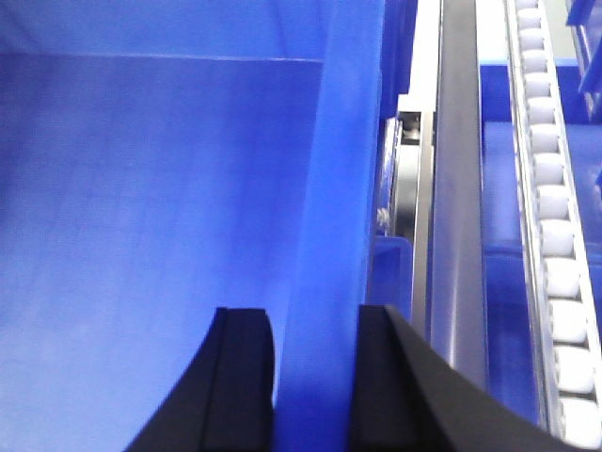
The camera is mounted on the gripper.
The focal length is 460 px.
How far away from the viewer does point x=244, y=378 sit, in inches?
3.4 inches
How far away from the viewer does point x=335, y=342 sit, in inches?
3.9 inches
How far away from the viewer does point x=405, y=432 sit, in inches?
3.0 inches
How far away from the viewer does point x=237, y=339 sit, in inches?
3.8 inches
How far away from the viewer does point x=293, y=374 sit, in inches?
3.8 inches
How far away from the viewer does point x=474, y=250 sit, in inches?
14.5 inches
